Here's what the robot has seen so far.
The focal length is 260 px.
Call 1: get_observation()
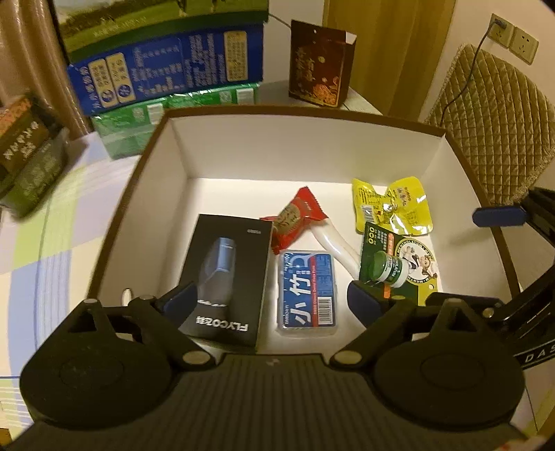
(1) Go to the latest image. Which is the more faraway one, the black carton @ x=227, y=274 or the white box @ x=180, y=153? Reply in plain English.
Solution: The white box is further away.
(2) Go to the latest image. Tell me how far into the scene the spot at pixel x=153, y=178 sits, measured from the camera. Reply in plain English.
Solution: Its depth is about 25 cm.
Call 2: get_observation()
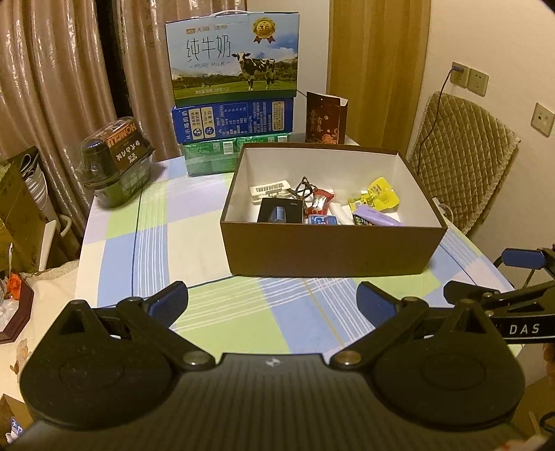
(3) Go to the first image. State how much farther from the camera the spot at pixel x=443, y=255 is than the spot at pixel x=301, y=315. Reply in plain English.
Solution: Roughly 4 cm.
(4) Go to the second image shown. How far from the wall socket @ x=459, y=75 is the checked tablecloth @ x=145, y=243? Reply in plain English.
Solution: It's about 119 cm.
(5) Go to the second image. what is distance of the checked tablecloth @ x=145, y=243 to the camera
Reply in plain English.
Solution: Its depth is about 49 cm.
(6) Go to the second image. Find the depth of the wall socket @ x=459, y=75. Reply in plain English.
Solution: Approximately 69 cm.
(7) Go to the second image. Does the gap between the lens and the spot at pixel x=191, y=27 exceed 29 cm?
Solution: Yes.
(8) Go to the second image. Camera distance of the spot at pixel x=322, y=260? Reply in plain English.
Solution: The spot at pixel x=322, y=260 sits about 40 cm away.
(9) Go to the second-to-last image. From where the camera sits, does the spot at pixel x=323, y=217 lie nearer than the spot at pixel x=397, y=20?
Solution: Yes.
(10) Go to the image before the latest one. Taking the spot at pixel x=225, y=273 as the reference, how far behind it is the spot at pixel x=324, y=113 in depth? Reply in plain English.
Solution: by 4 cm
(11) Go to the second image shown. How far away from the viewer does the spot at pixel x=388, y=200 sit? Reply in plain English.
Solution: Approximately 53 cm.
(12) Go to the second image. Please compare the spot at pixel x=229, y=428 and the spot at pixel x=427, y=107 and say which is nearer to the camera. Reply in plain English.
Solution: I'd say the spot at pixel x=229, y=428.
